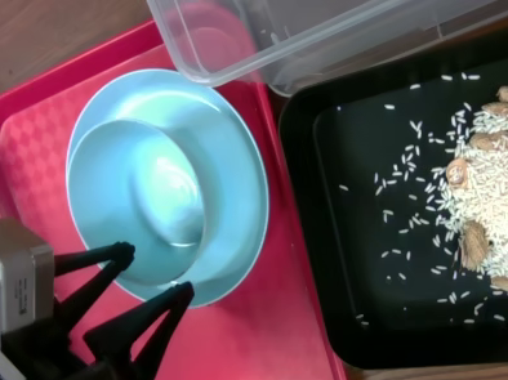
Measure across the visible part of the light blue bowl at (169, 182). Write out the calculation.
Real size ≈ 14.9 cm
Edges: (68, 187), (266, 187)
Size in the image = 266 − 68 = 198 px
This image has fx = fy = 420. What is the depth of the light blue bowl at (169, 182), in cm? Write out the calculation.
Distance from the camera = focal length × real size ÷ size in the image = 420 × 14.9 ÷ 198 = 31.6 cm
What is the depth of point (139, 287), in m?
0.315
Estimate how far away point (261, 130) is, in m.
0.306
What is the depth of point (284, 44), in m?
0.188
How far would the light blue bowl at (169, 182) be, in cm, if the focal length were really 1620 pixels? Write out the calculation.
Distance from the camera = focal length × real size ÷ size in the image = 1620 × 14.9 ÷ 198 = 121.9 cm
